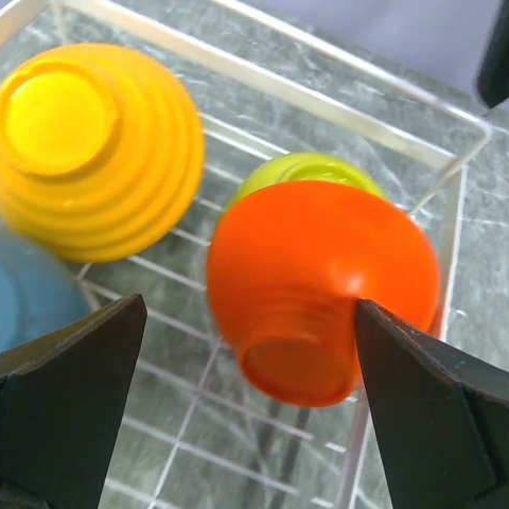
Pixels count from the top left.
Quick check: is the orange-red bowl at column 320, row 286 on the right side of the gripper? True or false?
true

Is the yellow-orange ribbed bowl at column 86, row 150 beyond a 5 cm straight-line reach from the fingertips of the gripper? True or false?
true

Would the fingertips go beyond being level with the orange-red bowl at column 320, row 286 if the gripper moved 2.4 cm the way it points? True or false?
true

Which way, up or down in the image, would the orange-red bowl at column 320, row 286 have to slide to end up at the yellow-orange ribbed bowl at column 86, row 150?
up

